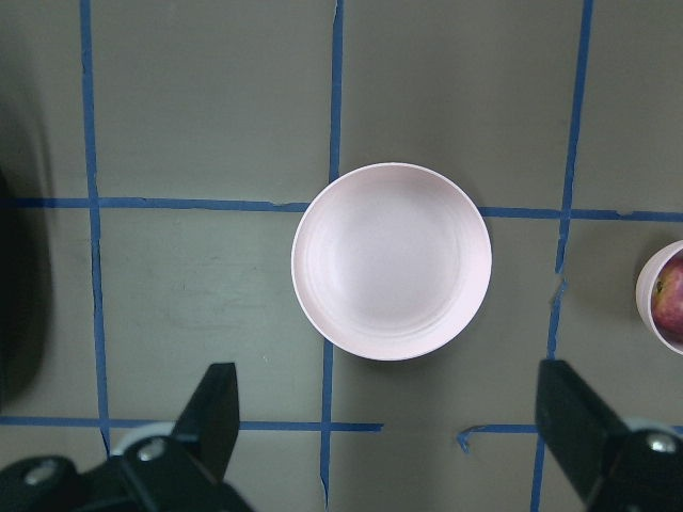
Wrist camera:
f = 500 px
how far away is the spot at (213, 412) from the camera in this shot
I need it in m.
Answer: 0.119 m.
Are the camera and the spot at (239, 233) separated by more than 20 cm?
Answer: Yes.
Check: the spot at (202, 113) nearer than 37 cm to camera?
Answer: No.
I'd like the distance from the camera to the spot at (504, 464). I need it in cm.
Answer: 56.2 cm.
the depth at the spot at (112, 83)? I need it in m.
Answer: 0.479 m.
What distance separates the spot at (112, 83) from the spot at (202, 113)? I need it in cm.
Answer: 8.9 cm.
